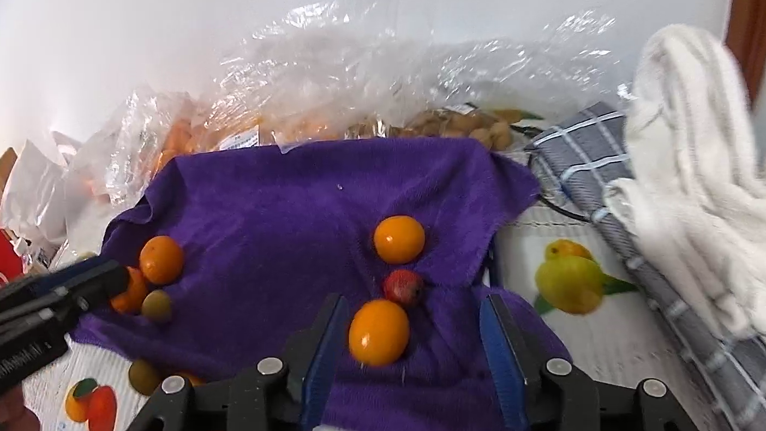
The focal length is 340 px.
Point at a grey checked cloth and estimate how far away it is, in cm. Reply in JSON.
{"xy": [678, 307], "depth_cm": 14.8}
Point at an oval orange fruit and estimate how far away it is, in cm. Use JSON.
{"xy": [378, 331], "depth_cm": 16.1}
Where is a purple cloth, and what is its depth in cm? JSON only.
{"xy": [309, 206], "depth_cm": 27.0}
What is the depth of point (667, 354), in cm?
15.2
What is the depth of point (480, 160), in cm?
25.2
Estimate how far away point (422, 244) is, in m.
0.21
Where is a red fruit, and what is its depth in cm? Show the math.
Position in the image: (403, 286)
Endpoints: (385, 278), (418, 293)
Apparent size = sqrt((418 - 385)**2 + (293 - 278)**2) = 36 px
True size ~ 2.1 cm
Distance from the camera = focal length * true size / apparent size = 340 * 2.1 / 36 = 19.8 cm
